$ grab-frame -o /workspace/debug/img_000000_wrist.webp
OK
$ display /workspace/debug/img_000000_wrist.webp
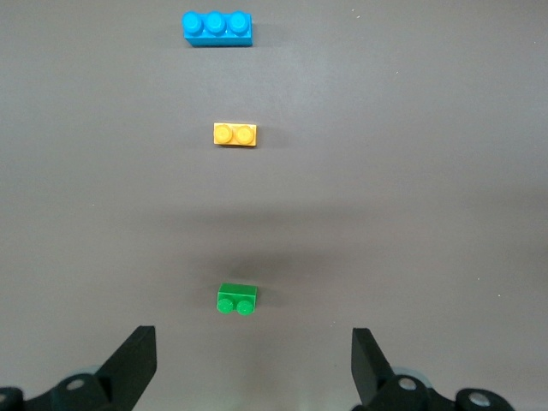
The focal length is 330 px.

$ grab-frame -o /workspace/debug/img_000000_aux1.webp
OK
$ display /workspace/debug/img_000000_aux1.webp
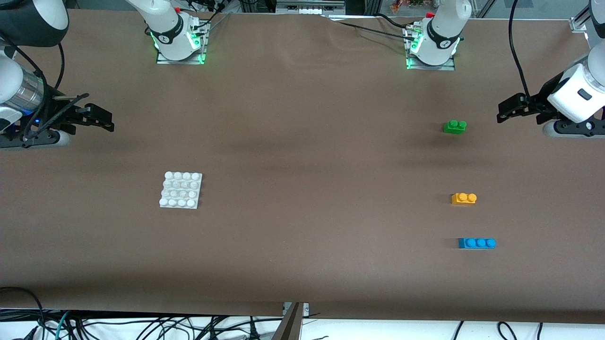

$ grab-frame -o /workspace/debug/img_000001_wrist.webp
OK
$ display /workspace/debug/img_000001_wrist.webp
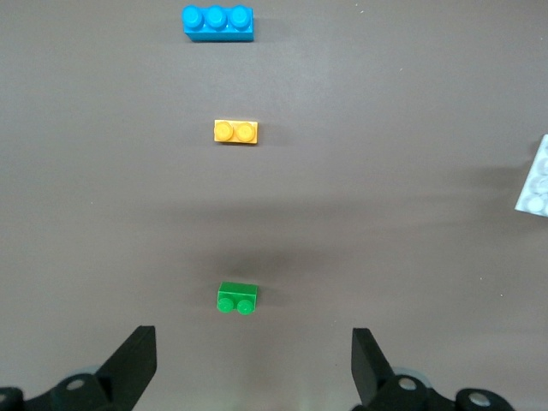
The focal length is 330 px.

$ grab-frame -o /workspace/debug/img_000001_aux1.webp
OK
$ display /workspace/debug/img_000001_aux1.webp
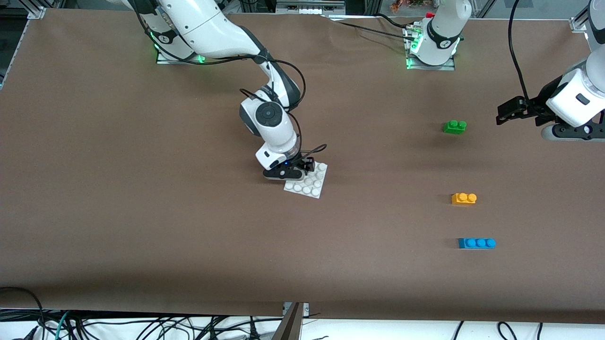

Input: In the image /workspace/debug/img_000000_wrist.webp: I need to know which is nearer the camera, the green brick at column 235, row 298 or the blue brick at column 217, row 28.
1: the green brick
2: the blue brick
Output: 2
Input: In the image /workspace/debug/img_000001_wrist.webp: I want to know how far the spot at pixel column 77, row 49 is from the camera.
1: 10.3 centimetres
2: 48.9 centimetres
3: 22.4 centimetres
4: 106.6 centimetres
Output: 2
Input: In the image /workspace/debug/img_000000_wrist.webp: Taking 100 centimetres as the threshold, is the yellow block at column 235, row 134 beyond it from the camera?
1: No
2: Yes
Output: 1
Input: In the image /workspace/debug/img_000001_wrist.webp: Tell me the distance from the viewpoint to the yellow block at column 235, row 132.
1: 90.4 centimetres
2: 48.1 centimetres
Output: 2
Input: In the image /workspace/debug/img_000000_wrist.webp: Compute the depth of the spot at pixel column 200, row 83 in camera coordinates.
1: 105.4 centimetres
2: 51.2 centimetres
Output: 2
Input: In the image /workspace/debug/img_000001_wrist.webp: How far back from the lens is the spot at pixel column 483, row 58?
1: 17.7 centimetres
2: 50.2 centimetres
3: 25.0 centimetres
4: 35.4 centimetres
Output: 2
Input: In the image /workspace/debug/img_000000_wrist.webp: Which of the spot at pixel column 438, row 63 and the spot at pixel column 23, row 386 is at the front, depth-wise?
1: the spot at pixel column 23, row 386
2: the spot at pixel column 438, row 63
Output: 2
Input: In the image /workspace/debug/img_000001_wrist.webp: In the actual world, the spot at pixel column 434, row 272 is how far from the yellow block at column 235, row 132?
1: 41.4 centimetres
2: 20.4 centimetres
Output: 1
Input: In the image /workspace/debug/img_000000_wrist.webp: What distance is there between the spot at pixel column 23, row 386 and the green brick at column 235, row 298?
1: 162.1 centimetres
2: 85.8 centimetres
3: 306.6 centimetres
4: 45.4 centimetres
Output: 4
